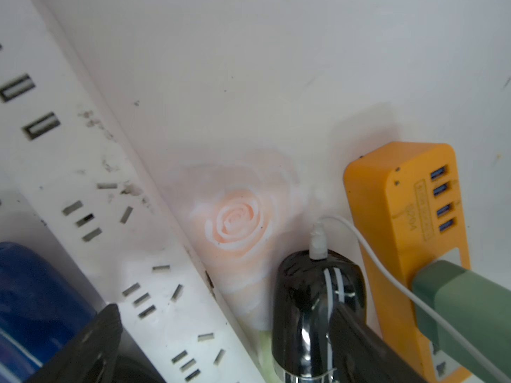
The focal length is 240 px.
1. Give me the range from the camera to the teal cube adapter. Give it in cm.
10.2 cm.
2. Does the end effector need a leftward or rightward shift to align with the teal cube adapter?
Right.
